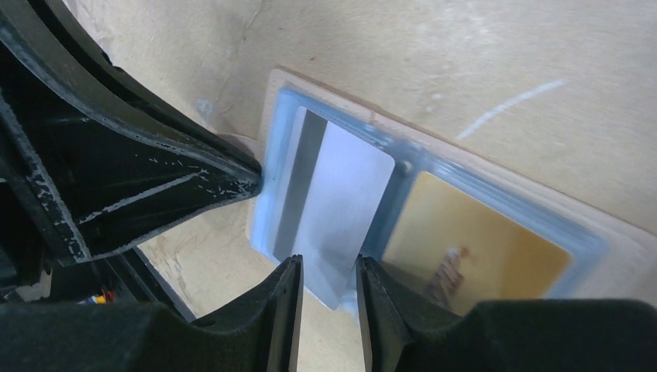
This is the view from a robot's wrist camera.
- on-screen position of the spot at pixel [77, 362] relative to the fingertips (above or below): below
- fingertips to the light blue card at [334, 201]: 3.3 cm
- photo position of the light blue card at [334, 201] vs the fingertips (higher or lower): higher
